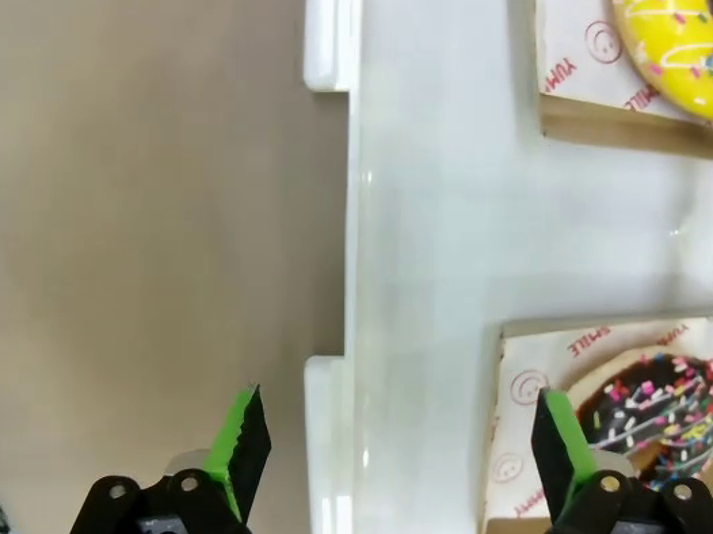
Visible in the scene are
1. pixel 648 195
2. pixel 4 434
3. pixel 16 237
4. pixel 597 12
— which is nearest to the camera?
pixel 597 12

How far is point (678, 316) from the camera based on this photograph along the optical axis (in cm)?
18.9

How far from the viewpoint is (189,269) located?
20.5 centimetres

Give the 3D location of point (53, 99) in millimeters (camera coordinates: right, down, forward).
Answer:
(-139, -76, 186)

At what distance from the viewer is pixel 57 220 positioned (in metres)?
0.201

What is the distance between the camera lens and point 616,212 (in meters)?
0.185

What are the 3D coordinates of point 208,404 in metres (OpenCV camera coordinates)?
(-0.072, 0.066, 0.224)

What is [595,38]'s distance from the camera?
16.5 cm

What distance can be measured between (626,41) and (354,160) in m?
0.115

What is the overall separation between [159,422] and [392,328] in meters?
0.131

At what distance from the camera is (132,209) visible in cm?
19.9

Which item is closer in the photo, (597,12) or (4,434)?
(597,12)

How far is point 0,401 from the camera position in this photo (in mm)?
233

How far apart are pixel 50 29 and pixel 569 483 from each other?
0.852 feet

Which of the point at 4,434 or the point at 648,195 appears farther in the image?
the point at 4,434

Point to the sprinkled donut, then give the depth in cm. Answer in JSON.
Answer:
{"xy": [648, 416], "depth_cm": 16.7}

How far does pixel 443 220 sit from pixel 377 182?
0.030 meters

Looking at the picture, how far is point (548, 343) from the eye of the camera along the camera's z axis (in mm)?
201
